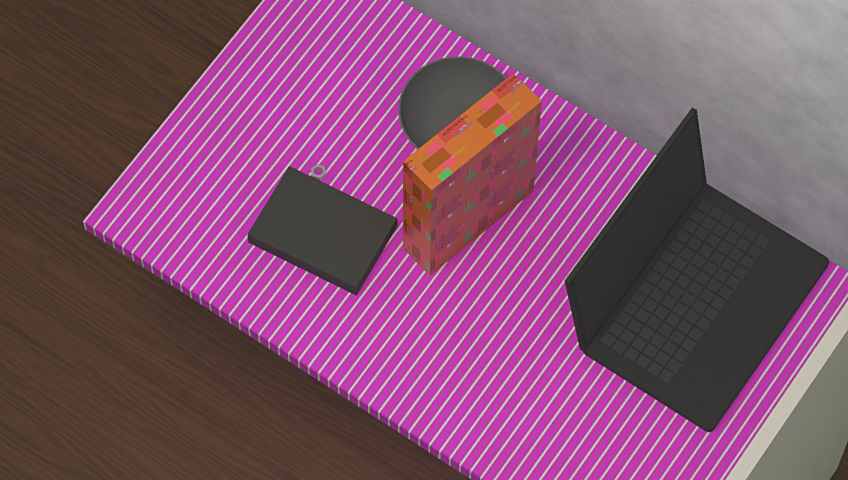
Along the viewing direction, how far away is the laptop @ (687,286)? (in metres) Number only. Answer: 4.07
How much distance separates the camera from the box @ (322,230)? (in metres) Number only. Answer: 4.09
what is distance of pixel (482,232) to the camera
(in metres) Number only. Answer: 4.12
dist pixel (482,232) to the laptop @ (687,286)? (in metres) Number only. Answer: 0.30
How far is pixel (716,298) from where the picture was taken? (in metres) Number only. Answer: 4.07
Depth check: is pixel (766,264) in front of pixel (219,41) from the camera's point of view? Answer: yes
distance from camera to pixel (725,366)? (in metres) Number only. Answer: 4.03
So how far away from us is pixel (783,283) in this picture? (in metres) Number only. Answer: 4.08
